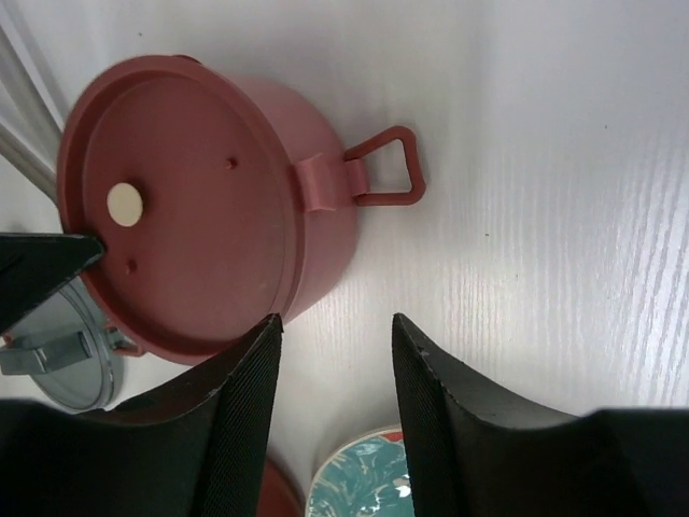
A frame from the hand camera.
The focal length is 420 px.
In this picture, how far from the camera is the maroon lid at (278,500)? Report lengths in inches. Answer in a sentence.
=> The distance between the camera and the maroon lid at (278,500) comes out to 11.9 in.
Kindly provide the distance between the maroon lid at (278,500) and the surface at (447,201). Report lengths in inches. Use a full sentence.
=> The direct distance between the maroon lid at (278,500) and the surface at (447,201) works out to 9.5 in.
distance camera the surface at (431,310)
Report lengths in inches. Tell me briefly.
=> The surface at (431,310) sits 9.2 in from the camera.
